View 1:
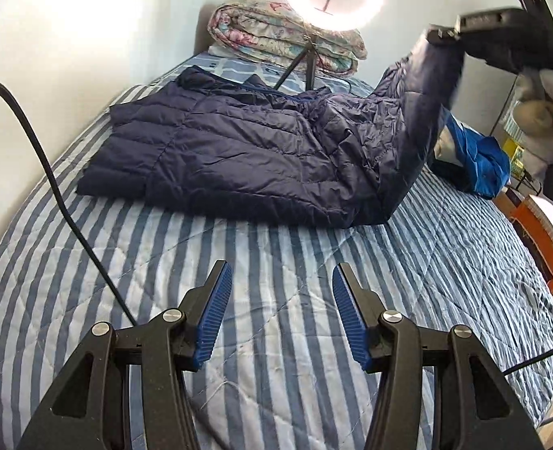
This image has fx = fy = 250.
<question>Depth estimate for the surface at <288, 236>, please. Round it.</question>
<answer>25 cm</answer>
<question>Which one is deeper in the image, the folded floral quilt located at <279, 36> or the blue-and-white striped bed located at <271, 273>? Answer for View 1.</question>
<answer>The folded floral quilt</answer>
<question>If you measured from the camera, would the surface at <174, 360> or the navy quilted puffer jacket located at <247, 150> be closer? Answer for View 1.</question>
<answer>The surface at <174, 360></answer>
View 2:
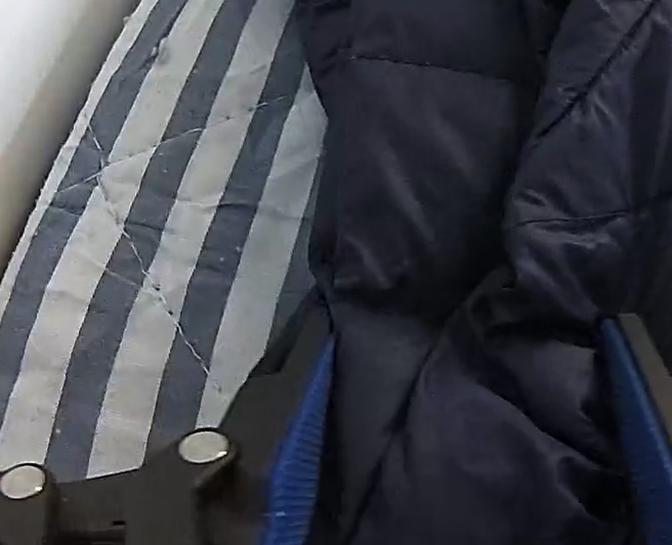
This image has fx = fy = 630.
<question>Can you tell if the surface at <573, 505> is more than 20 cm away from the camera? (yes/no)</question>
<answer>No</answer>
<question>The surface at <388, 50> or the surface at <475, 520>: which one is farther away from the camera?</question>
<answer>The surface at <388, 50></answer>
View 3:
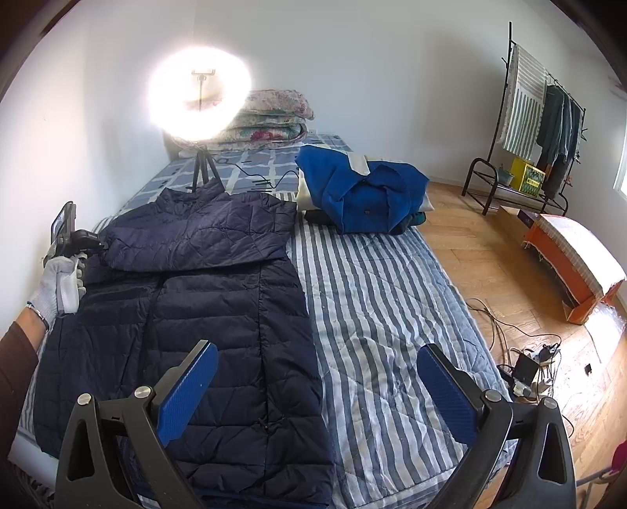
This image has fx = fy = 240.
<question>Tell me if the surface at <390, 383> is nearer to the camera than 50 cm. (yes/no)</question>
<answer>Yes</answer>
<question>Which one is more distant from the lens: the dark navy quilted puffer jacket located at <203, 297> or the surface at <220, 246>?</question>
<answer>The surface at <220, 246></answer>
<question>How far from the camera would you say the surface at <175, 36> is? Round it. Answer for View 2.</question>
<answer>18 cm</answer>
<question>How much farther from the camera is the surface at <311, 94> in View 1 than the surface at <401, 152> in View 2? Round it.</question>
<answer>37 cm</answer>
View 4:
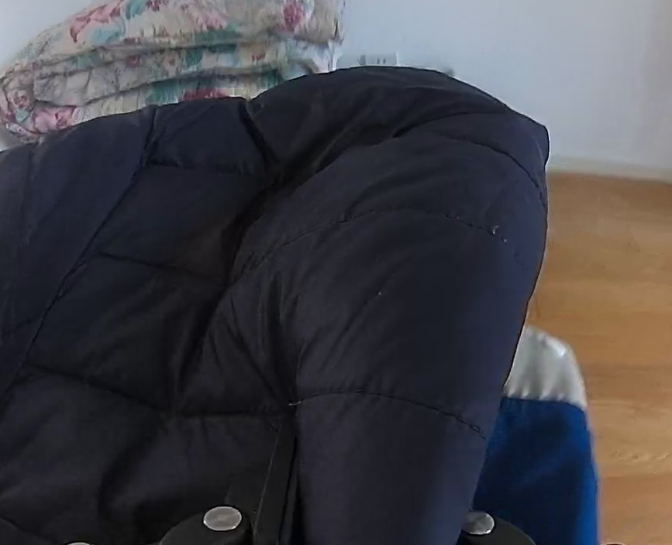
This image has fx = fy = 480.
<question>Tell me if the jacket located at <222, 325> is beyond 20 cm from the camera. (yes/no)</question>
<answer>No</answer>
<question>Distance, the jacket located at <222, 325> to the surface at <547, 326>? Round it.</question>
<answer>81 cm</answer>
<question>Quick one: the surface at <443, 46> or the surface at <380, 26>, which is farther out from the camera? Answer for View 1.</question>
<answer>The surface at <380, 26></answer>
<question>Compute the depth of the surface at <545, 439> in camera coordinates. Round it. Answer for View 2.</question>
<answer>11 cm</answer>
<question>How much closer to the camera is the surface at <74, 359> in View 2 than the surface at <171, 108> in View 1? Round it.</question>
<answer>21 cm</answer>
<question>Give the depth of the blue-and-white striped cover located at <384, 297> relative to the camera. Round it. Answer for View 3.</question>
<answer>41 cm</answer>
